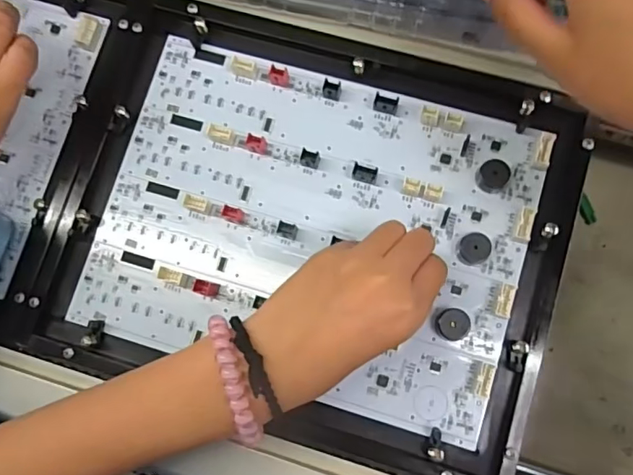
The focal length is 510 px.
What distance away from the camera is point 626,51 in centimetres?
21.0

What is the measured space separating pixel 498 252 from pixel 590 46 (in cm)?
15.7

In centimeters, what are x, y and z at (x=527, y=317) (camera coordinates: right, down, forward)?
(14.0, 5.4, 33.5)

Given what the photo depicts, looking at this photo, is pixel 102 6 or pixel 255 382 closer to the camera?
pixel 255 382

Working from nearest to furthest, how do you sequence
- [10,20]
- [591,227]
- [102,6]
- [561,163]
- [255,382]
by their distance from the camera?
[255,382], [10,20], [561,163], [102,6], [591,227]

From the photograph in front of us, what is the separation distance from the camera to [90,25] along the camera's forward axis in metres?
0.393

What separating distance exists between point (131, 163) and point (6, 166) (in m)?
0.095

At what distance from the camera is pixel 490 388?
1.074 ft

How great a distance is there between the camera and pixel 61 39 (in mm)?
403

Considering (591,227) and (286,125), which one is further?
(591,227)

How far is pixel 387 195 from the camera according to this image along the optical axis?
1.183 feet

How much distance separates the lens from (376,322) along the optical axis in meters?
0.257

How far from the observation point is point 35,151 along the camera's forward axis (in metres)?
0.387

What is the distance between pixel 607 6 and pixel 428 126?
0.162 metres

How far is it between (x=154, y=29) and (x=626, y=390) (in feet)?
1.572

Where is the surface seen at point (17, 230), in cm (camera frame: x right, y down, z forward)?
(-21.6, -0.4, 37.7)

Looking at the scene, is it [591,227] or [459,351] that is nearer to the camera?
[459,351]

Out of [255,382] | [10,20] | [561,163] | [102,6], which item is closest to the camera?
[255,382]

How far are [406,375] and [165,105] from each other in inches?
10.21

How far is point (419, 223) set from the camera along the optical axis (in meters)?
0.356

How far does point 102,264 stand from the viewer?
1.205 feet

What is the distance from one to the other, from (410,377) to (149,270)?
0.195m

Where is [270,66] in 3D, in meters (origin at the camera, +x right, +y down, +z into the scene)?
(-0.033, -0.122, 0.373)
